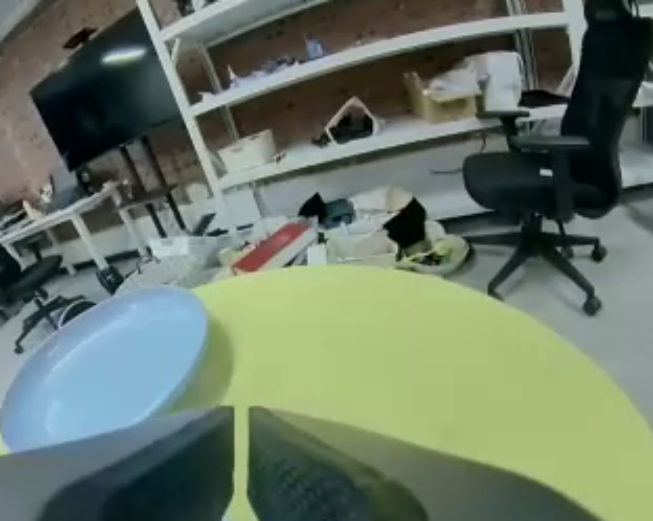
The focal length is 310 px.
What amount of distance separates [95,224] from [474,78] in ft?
10.000

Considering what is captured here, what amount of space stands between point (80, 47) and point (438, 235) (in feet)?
8.063

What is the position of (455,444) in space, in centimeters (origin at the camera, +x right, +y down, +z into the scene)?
(8.5, 11.4, 18.6)

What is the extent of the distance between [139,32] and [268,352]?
76.26 inches

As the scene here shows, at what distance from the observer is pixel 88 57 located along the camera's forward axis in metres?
1.353

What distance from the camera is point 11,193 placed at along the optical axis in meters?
2.288

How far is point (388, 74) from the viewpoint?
1822 mm

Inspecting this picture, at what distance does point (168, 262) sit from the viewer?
4.464 feet

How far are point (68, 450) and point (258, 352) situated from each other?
0.766 feet

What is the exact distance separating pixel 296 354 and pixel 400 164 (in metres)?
2.018

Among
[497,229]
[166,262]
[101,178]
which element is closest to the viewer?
[166,262]

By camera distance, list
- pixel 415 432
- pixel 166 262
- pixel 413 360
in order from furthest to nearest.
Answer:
pixel 166 262, pixel 413 360, pixel 415 432

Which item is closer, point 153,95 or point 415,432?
point 415,432

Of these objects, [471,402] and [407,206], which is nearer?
[471,402]

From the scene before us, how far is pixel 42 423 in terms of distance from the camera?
0.215 metres

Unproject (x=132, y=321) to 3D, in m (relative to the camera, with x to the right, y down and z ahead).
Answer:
(-0.239, 0.079, 0.344)

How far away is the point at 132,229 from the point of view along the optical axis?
7.603ft

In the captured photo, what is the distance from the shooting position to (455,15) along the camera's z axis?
1.629m

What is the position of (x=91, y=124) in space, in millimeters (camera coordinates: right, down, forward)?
(-1490, -913, 1584)

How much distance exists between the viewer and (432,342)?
0.263 m

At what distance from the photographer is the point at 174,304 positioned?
34.3 cm

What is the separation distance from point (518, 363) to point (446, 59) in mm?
2086

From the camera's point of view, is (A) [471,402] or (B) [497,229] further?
(B) [497,229]
